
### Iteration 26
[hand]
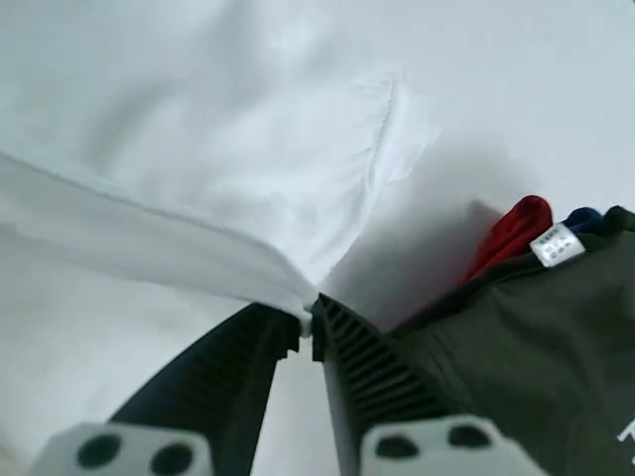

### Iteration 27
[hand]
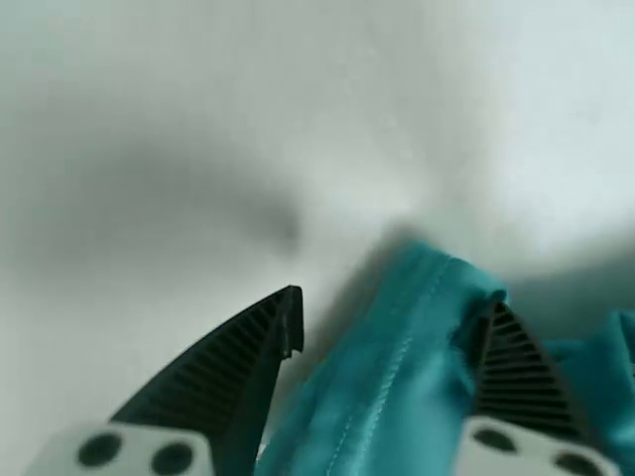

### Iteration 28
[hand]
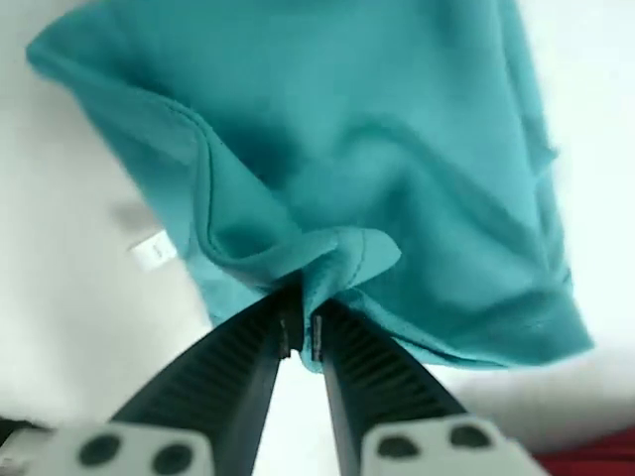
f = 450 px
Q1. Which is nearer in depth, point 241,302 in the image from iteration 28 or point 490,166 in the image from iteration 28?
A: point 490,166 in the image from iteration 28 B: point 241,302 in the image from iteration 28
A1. A

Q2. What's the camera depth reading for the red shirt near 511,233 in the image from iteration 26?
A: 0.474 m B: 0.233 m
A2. B

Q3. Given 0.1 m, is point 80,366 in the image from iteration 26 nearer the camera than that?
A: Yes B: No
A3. B

